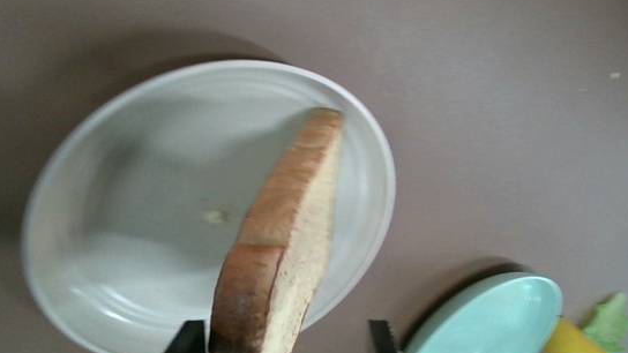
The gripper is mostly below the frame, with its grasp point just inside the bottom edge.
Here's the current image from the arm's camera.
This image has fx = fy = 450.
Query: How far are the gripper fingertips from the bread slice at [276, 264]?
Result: roughly 3.4 centimeters
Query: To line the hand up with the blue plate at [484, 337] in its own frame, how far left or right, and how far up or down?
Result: right 19.9 centimeters, down 15.0 centimeters
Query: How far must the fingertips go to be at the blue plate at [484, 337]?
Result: roughly 40.5 centimeters
